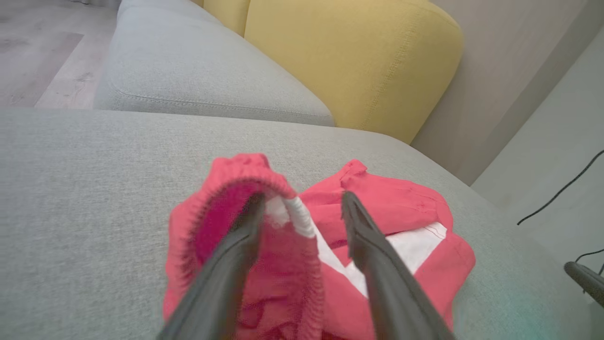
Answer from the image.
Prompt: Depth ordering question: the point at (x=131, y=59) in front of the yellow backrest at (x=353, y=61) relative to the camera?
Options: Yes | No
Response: Yes

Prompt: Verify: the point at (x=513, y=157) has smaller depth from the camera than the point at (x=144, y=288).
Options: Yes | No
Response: No

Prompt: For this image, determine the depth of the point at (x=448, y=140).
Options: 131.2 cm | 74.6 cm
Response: 74.6 cm

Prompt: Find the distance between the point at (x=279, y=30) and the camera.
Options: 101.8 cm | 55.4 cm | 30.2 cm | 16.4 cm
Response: 101.8 cm

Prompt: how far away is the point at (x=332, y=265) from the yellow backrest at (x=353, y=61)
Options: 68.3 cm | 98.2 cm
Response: 68.3 cm

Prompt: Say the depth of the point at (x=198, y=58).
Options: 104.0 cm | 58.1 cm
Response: 58.1 cm

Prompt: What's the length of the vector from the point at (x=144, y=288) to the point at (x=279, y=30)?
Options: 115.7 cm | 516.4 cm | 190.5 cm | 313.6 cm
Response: 115.7 cm

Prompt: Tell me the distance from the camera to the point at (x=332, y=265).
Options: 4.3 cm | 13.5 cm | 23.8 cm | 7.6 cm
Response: 13.5 cm

